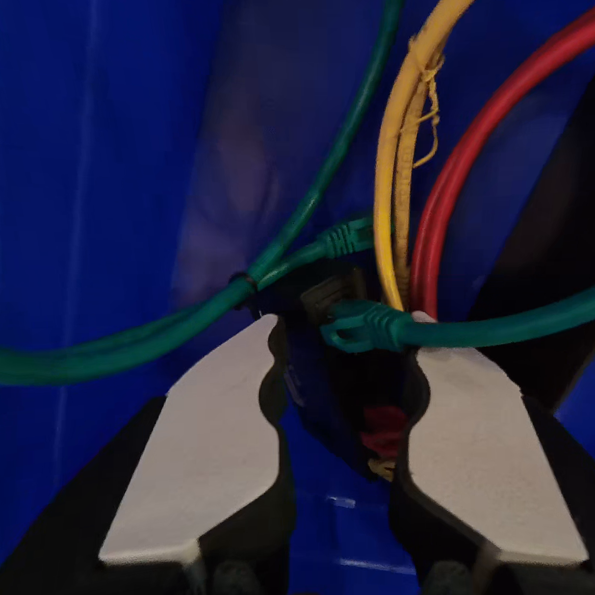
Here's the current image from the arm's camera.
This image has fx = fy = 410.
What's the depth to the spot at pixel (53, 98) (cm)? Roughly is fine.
10 cm

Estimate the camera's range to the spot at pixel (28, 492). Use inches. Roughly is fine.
5 in

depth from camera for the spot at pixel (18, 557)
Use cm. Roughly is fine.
6 cm

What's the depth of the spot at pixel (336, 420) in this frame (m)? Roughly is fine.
0.15 m

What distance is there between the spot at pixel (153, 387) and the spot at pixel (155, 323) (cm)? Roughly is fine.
7 cm

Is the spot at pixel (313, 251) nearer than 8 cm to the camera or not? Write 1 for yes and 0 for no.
0

